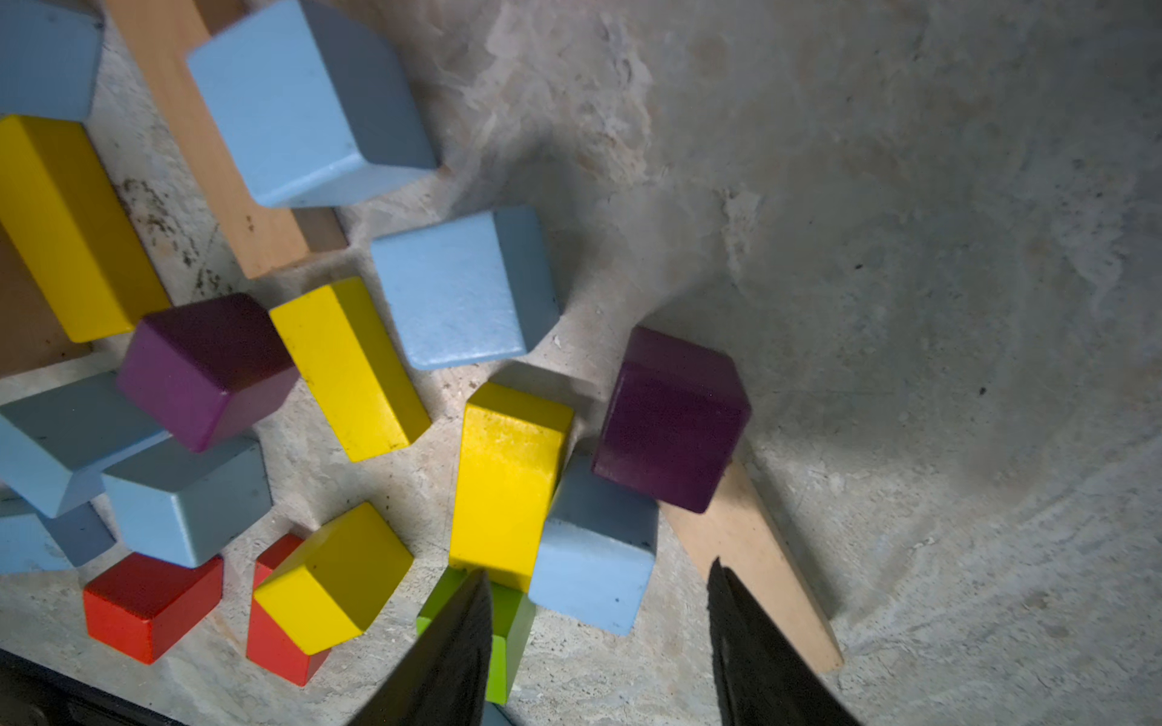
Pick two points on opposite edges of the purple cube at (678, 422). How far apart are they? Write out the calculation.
Physical size ≈ 2.9 cm
Opposite edges: (610, 399), (737, 443)
Size in the image = sqrt((737 - 610)^2 + (443 - 399)^2) = 134 px
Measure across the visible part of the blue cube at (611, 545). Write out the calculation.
Physical size ≈ 2.9 cm
Opposite edges: (545, 522), (654, 560)
Size in the image = sqrt((654 - 545)^2 + (560 - 522)^2) = 115 px
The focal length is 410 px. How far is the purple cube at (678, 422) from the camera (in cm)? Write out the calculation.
Depth = focal length * physical size / size in the image = 410 * 2.9 / 134 = 8.9 cm
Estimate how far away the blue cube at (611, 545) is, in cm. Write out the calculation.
Depth = focal length * physical size / size in the image = 410 * 2.9 / 115 = 10.3 cm
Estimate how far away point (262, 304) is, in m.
0.134
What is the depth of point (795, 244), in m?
0.101
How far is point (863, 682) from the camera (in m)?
0.142
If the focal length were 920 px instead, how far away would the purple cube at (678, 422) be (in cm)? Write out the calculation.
Depth = focal length * physical size / size in the image = 920 * 2.9 / 134 = 19.9 cm
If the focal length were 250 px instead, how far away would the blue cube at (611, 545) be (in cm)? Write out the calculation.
Depth = focal length * physical size / size in the image = 250 * 2.9 / 115 = 6.3 cm
